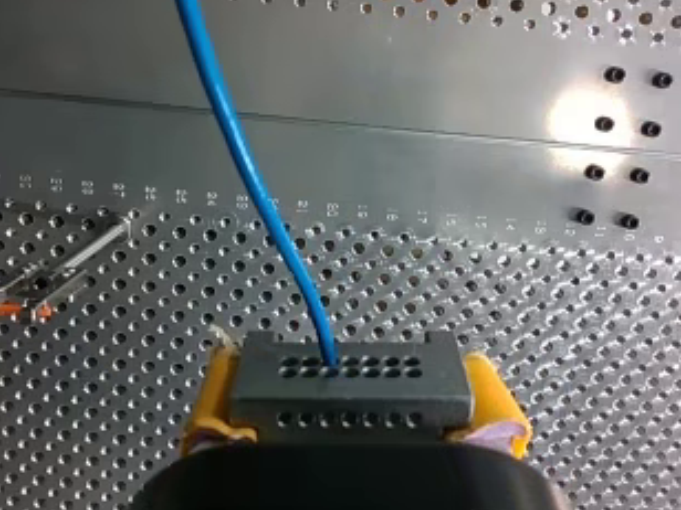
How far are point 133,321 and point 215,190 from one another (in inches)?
4.34

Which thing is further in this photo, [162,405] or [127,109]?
[162,405]

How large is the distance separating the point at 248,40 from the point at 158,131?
0.081 metres

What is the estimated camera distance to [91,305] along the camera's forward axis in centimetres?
46.3

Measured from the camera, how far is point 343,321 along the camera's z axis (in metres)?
0.464

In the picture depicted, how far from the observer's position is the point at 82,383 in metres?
0.475

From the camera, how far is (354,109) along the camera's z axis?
1.392 ft

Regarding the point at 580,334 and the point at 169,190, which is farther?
the point at 580,334

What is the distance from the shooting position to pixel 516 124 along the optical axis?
1.403 feet

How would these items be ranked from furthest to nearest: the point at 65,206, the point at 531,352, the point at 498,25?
the point at 531,352
the point at 65,206
the point at 498,25

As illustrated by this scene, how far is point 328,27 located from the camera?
411 mm

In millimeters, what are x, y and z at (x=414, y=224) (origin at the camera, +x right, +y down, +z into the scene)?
(50, -21, 445)

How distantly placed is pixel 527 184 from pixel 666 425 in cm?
21.4

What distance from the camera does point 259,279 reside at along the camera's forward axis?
45.5 centimetres

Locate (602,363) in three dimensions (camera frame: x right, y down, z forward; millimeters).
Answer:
(187, 77, 474)

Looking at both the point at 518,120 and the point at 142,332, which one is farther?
the point at 142,332

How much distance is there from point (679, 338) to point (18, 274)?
1.505ft

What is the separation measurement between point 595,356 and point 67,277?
1.158 ft

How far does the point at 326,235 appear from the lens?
447mm

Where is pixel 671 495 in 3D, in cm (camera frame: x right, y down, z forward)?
(25.2, 18.4, 50.5)

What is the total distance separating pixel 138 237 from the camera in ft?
1.463

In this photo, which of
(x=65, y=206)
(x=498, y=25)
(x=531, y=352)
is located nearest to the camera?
(x=498, y=25)

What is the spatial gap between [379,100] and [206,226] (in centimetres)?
14.0
